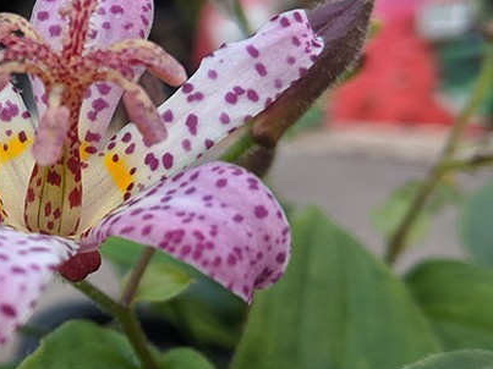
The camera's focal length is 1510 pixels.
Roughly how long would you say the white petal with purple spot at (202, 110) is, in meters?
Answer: 0.025 m
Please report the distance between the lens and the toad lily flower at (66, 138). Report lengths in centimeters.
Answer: 13.2 cm
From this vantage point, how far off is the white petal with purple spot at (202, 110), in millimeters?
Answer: 130 mm
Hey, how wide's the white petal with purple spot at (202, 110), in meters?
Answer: 0.006 m
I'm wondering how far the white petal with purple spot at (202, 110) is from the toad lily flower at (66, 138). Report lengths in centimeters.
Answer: 1.2 cm
